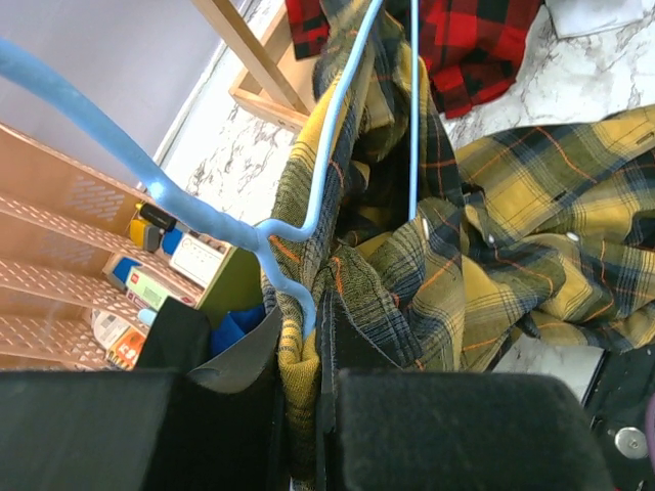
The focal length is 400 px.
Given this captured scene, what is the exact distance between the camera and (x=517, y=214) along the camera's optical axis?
416 millimetres

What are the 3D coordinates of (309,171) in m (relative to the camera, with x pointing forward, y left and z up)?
(0.135, 0.007, 0.027)

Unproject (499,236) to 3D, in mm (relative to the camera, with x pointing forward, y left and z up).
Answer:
(400, -169, 14)

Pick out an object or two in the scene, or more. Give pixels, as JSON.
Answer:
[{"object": "hanger", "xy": [268, 233]}]

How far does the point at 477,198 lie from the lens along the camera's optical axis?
0.403m

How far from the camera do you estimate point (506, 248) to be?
389 millimetres

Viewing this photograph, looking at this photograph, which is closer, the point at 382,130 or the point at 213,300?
the point at 382,130

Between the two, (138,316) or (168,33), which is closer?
(138,316)

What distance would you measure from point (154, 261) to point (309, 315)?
55.8 centimetres

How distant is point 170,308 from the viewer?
0.412m

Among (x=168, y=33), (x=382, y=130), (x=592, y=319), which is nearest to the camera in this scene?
(x=382, y=130)

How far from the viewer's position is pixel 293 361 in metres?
0.085

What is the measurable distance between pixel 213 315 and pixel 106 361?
0.878 ft

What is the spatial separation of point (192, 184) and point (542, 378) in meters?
0.708

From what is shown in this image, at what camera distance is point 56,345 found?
56.4 cm

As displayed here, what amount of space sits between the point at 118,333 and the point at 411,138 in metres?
0.576

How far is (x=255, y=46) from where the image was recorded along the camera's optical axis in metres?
0.471

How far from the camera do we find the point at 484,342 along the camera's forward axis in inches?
11.62
